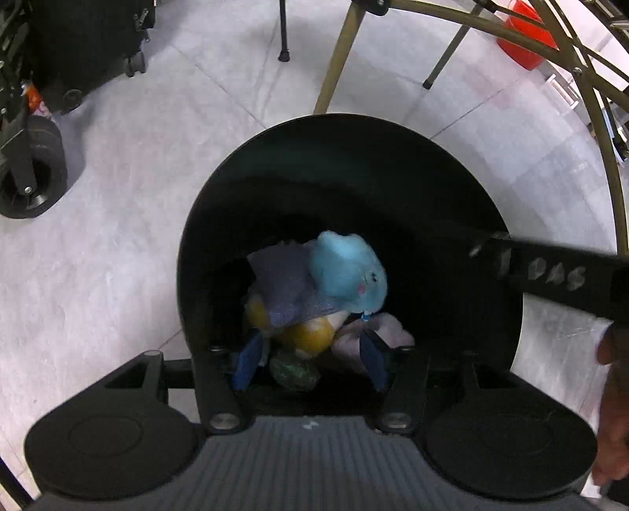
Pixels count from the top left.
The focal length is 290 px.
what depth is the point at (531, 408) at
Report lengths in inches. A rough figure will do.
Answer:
Roughly 2in.
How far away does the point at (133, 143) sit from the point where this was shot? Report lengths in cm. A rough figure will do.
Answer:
The camera is 44cm from the point at (133, 143).
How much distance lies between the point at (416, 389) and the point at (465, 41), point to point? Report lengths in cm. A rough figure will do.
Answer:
Straight line: 128cm.
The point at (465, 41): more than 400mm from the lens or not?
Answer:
yes
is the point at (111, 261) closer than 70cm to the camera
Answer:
yes
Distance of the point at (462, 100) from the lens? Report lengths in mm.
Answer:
About 634mm from the camera.
